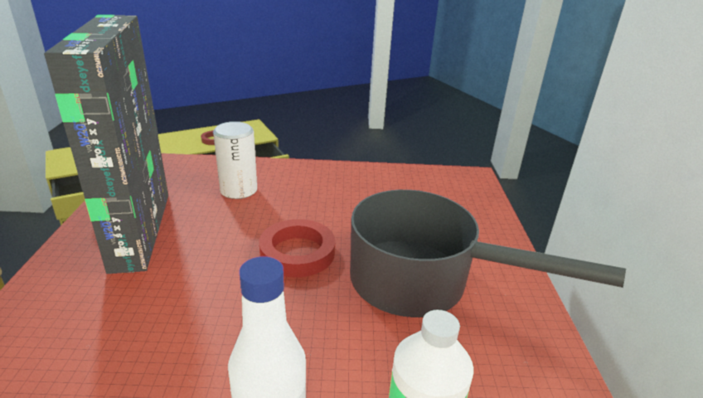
The actual distance between the box located at column 112, row 136 and point column 525, row 214 is close to 227cm.
The scene depth at the pot located at column 431, row 238 is 74cm.
From the lens, the box located at column 112, row 136 is about 56cm away.
The distance separating the pot located at column 431, row 238 and point column 461, row 288 is roughly 12cm.
The can located at column 235, row 159 and the bottle located at column 432, row 361 are 52cm apart.
Point column 126, row 213 and the can located at column 235, row 159 differ in depth, and the closer of them is point column 126, row 213.
Of point column 525, row 214 and the bottle located at column 432, row 361, the one with the larger depth is point column 525, row 214.
The camera is separated from point column 289, row 278 by 67cm.
